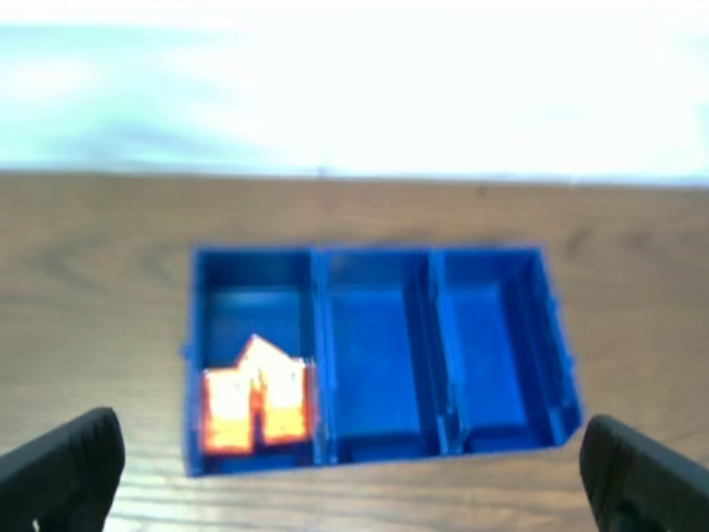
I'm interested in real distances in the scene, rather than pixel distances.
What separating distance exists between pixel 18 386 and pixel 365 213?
352 millimetres

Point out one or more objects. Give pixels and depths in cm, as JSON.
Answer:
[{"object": "orange candies", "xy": [257, 402], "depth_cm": 38.0}, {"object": "tray", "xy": [378, 355], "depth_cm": 44.7}]

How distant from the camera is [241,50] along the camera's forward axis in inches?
13.49

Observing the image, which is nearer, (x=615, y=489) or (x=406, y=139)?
(x=615, y=489)

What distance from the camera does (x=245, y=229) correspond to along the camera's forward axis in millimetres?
478

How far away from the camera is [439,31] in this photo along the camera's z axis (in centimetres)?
34.5

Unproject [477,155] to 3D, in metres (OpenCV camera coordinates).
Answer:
(0.127, -0.114, 0.497)

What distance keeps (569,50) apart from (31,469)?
421 millimetres

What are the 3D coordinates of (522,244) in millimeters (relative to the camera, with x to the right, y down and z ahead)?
(186, -24, 537)

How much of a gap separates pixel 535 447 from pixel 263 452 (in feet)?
0.743

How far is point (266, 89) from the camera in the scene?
380 mm

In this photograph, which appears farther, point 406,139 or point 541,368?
point 406,139

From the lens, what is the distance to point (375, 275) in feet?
1.436

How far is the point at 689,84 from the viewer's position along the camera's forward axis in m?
0.425

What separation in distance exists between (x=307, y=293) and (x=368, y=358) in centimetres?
8.3

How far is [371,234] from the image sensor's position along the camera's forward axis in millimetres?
505

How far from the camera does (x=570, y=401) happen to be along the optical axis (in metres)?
0.380

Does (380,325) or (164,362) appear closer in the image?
(164,362)
